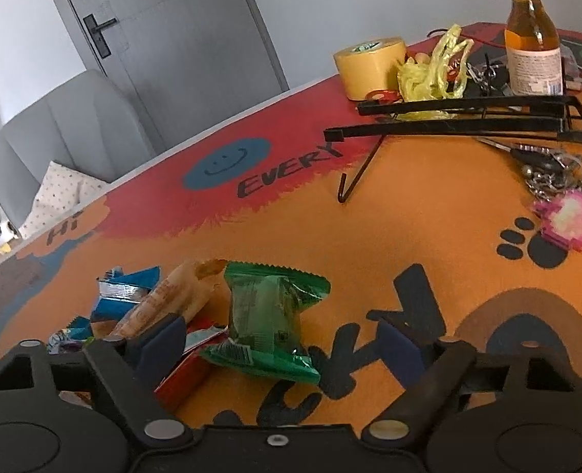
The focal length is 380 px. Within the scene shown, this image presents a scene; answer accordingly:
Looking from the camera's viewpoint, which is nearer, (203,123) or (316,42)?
(316,42)

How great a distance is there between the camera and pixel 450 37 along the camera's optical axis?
27.3cm

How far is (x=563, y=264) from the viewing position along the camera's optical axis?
0.502 ft

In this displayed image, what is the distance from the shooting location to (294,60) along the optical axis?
167.3 centimetres

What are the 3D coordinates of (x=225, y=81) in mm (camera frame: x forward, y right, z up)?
(1821, -328, 789)

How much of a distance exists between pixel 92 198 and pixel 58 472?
18.88 inches

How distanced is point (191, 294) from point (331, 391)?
0.087m

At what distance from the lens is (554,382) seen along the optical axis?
0.222ft

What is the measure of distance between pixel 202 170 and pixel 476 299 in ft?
0.983

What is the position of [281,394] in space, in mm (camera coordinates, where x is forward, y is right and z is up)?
(159, -4, -70)

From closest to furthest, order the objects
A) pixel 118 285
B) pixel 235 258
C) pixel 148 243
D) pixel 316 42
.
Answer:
pixel 118 285, pixel 235 258, pixel 148 243, pixel 316 42

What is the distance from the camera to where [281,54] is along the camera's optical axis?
1.764m

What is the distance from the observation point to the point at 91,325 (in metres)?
0.211

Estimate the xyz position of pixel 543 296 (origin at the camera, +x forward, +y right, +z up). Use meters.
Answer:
(0.146, 0.116, -0.028)

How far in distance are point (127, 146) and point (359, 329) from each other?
2.989 feet

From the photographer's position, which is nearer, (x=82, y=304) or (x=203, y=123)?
(x=82, y=304)

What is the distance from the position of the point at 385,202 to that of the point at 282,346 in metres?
0.126

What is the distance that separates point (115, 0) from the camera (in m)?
1.405

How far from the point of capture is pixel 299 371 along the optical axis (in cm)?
15.0

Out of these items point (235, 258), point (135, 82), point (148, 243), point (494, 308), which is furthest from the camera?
point (135, 82)

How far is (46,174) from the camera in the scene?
877 millimetres

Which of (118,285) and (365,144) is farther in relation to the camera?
(365,144)

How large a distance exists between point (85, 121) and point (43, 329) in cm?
84.2
